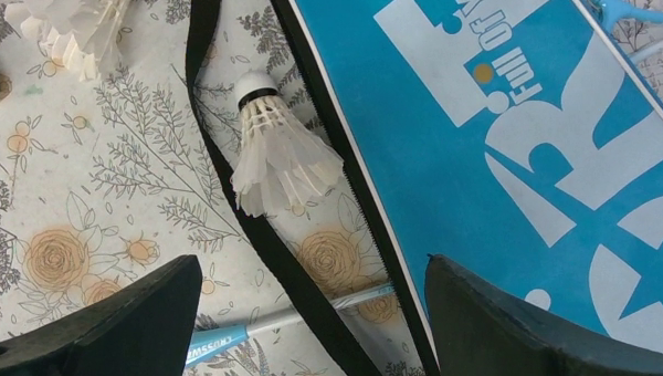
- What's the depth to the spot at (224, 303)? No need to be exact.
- Somewhere near 30 centimeters.
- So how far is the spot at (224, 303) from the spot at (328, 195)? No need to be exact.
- About 10 centimeters.
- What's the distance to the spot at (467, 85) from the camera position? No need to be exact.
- The spot at (467, 85) sits about 29 centimeters away.
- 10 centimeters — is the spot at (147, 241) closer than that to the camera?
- No.
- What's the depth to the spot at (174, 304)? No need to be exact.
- Estimated at 12 centimeters.
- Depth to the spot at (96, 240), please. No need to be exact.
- Depth: 30 centimeters.
